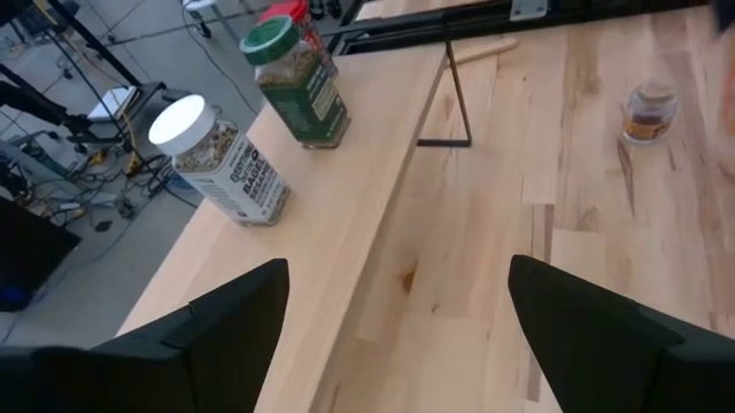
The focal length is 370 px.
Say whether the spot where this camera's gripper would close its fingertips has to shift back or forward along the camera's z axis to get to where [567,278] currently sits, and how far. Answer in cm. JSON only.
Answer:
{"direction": "back", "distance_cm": 2.1}

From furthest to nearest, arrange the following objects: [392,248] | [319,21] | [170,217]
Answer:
[319,21], [170,217], [392,248]

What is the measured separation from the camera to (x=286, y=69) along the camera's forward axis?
278mm

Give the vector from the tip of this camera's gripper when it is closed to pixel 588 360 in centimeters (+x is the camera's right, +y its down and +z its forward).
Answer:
(3.4, 1.1, -3.5)

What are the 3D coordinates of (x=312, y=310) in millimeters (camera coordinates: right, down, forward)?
(-39, 68, 253)

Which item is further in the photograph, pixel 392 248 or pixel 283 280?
pixel 392 248

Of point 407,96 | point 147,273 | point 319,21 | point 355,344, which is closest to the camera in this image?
point 407,96

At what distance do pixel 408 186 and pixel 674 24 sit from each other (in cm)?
40.2

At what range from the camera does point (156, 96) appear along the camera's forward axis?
270.8cm

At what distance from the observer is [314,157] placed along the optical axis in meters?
0.342

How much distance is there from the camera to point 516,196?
1.361ft

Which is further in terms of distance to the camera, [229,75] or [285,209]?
[229,75]

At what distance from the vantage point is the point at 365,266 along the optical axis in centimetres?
26.1

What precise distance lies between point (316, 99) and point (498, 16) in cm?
44.0

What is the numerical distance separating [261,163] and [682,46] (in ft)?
1.711

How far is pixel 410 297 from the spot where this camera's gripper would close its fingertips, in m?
0.293

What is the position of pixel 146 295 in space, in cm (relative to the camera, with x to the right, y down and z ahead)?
(-19.2, 7.3, 31.7)

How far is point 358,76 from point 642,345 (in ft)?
1.220

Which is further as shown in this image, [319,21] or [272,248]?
[319,21]

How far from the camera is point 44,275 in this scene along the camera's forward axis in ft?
6.308

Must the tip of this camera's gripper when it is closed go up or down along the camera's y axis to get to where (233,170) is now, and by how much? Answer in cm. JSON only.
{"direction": "up", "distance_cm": 4.8}

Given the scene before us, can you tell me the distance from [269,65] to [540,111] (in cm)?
35.1

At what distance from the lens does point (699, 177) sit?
357mm

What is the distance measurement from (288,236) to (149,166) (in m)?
2.211

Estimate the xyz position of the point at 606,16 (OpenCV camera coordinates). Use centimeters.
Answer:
(33.5, -27.5, 52.2)

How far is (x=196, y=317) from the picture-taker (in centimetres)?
6.8

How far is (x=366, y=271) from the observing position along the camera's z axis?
26.3 cm
